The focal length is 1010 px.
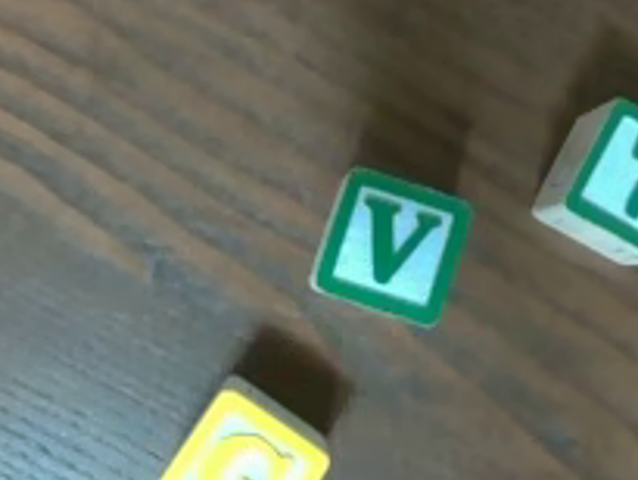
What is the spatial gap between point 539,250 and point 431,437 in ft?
0.183

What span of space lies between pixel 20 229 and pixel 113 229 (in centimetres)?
2.4

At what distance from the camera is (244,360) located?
26.1cm

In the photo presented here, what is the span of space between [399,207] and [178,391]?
7.6cm

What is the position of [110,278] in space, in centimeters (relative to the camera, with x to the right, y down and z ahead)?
(-5.4, 1.0, 26.0)

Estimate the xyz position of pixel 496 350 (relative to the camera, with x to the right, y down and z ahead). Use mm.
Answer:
(46, 28, 264)

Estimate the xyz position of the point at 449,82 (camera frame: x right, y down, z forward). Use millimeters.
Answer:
(34, -41, 266)

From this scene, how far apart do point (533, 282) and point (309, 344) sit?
2.38 inches

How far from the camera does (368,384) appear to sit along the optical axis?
10.31 inches

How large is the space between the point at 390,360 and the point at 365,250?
4.2 cm

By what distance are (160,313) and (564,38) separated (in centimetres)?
12.8

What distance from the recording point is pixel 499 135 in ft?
0.872

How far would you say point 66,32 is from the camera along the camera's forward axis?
26.1 centimetres

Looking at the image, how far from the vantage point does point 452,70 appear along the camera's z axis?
266mm

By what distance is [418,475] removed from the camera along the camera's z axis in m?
0.262

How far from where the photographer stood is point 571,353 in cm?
26.5

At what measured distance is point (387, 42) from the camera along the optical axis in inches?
10.44

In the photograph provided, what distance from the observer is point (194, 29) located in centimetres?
26.3
